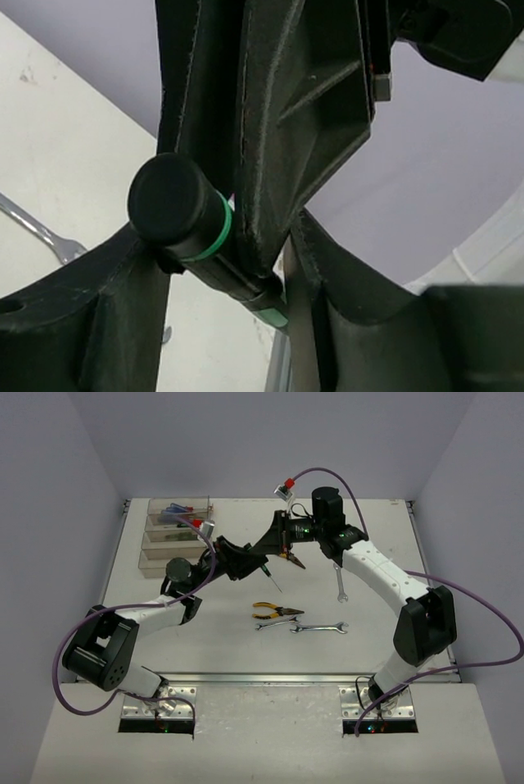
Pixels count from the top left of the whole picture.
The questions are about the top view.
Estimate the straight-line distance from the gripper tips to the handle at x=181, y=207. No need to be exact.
5cm, roughly.
